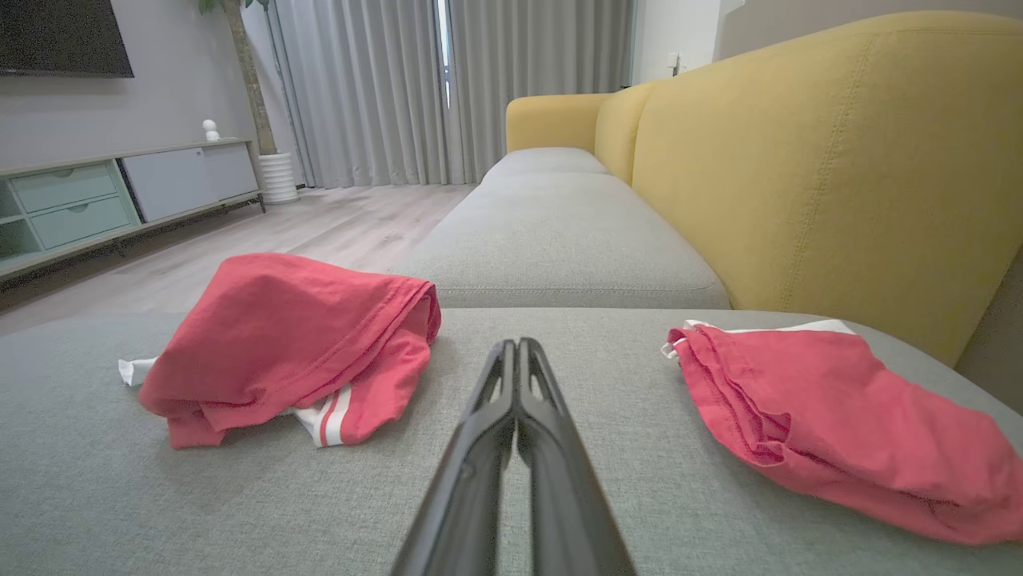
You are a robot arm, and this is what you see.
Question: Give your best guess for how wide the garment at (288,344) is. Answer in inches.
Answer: 4.3 in

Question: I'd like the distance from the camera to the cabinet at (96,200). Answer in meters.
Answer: 1.668 m

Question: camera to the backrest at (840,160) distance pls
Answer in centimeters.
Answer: 44.8 cm

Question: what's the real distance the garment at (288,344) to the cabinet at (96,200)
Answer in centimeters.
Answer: 228.1 cm

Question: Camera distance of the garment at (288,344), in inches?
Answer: 10.1 in

